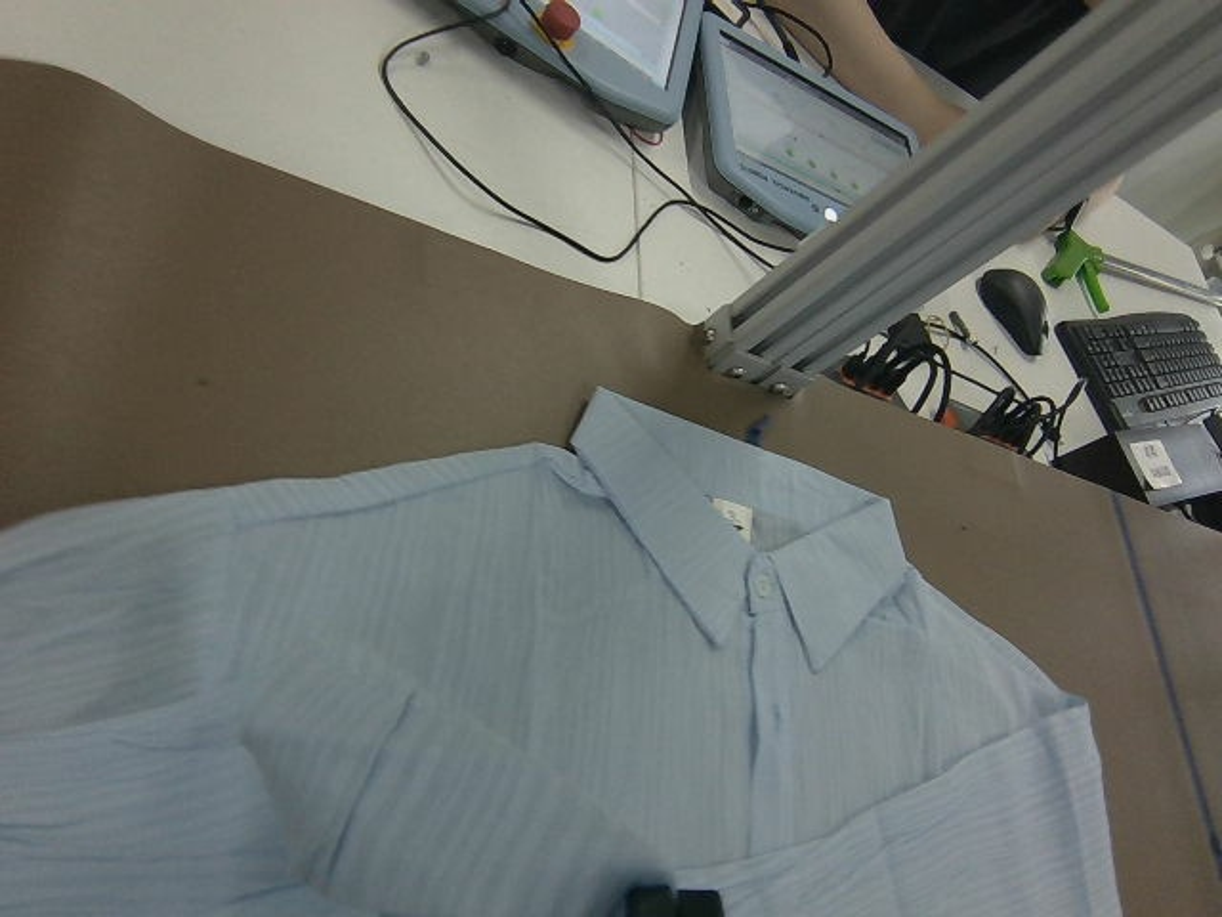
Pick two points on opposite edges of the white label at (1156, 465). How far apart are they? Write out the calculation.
Actual size ~ 4.9 cm
Opposite edges: (1145, 441), (1166, 486)
Size in pixels = sqrt((1166 - 1145)**2 + (486 - 441)**2) = 50 px
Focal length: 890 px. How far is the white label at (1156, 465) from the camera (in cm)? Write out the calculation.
Depth = focal length * actual size / size in pixels = 890 * 4.9 / 50 = 87.2 cm
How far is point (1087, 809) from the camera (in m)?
0.529
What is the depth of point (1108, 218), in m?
1.336
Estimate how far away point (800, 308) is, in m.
0.450
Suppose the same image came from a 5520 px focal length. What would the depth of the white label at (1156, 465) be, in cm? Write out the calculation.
Depth = focal length * actual size / size in pixels = 5520 * 4.9 / 50 = 541.0 cm
